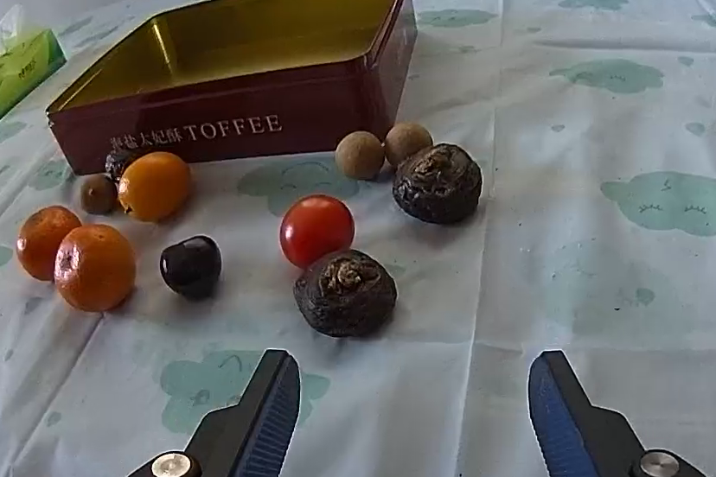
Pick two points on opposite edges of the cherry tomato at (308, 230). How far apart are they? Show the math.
Actual size ≈ 3.0 cm
Edge pixels: (280, 246), (349, 209)
Apparent size = √((349 - 280)² + (246 - 209)²) = 78 px
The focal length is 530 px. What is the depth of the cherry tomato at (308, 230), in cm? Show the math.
Depth = focal length · actual size / apparent size = 530 · 3.0 / 78 = 20.4 cm
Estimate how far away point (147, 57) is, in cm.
40.7
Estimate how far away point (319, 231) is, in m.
0.20
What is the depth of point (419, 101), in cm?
30.9
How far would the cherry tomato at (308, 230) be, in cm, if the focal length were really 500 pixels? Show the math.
Depth = focal length · actual size / apparent size = 500 · 3.0 / 78 = 19.2 cm
